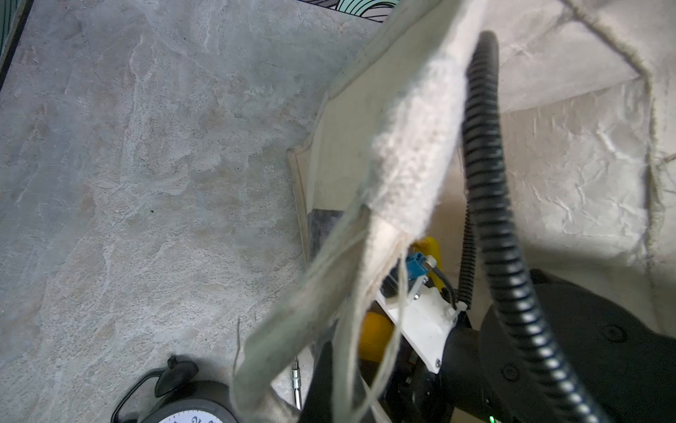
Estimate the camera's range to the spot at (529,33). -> Roughly 10 cm
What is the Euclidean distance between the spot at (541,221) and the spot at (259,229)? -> Roughly 30 cm
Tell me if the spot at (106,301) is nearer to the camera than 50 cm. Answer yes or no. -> Yes
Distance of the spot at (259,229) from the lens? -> Roughly 30 cm
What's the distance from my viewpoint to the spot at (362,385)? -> Roughly 7 cm
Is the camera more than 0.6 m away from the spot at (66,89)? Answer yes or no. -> No
